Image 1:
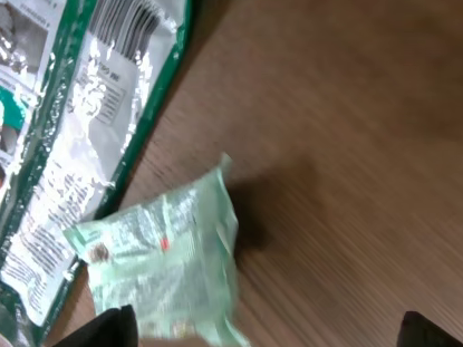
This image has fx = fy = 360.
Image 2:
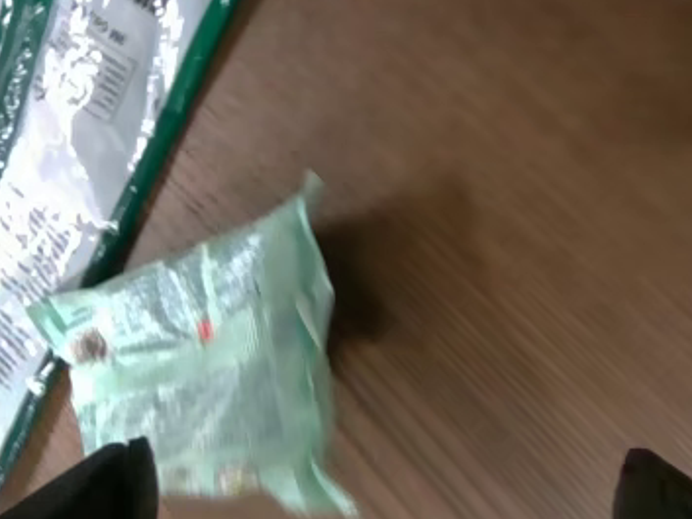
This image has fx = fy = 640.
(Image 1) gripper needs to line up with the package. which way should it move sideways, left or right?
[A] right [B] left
[B] left

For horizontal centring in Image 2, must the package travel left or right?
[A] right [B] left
[A] right

